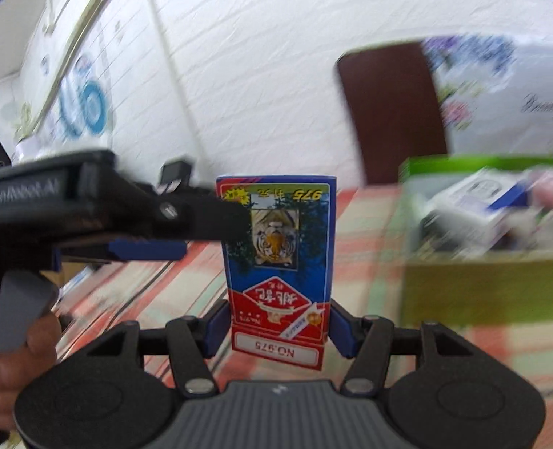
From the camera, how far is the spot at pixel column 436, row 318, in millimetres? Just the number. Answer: 159
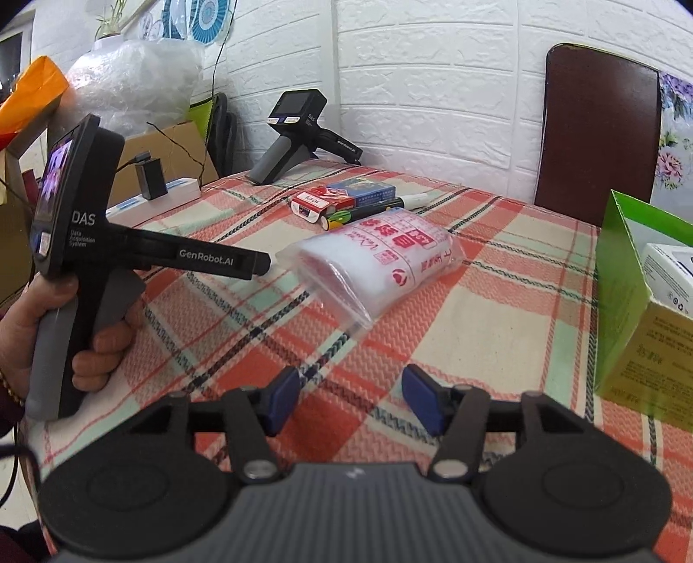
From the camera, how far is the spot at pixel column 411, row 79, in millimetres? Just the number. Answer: 421
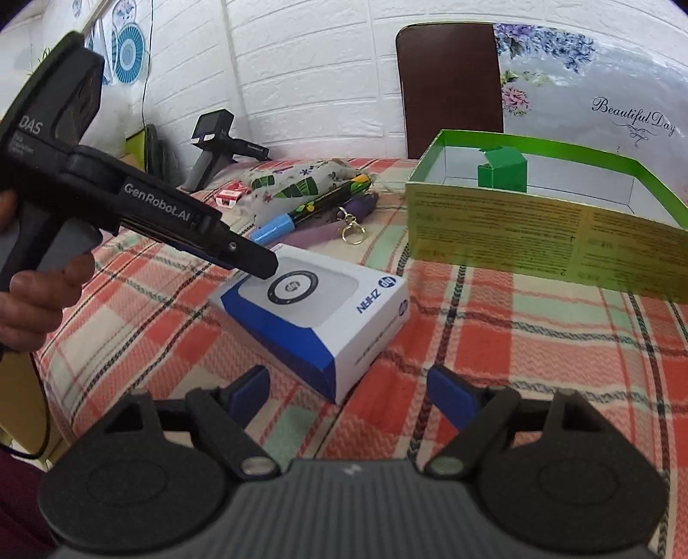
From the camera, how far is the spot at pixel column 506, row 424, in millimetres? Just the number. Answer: 73
